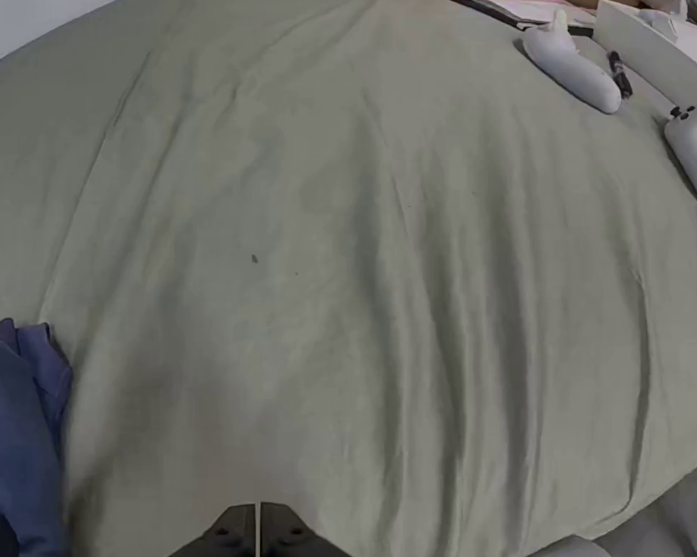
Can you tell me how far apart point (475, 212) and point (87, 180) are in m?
0.275

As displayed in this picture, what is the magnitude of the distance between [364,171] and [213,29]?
0.364 meters

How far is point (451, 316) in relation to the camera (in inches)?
7.46

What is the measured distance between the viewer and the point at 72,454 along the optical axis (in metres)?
0.146

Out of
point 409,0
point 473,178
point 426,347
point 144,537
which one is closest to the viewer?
point 144,537

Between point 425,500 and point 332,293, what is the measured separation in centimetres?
10.4

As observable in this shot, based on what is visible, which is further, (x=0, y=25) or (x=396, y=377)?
(x=0, y=25)

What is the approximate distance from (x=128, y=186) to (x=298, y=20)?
32.1 cm

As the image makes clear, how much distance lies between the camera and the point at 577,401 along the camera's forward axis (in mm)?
164

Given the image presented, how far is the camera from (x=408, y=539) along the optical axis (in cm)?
13.3

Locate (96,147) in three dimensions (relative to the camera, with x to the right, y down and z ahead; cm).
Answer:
(-20.9, -12.3, 29.4)

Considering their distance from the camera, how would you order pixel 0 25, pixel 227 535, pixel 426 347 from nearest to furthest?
1. pixel 227 535
2. pixel 426 347
3. pixel 0 25

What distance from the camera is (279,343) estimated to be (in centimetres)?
18.2

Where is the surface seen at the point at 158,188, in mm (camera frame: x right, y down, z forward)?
(-125, -64, 250)

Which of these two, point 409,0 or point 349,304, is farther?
point 409,0

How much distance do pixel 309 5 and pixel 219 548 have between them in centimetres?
59.4

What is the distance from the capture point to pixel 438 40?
389mm

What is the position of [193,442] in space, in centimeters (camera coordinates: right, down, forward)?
(-6.5, 7.0, 15.4)

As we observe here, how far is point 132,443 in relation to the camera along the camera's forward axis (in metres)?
0.152

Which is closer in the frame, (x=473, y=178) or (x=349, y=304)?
(x=349, y=304)

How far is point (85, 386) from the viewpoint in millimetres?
166

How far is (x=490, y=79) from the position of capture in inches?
13.20

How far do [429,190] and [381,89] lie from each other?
0.416ft
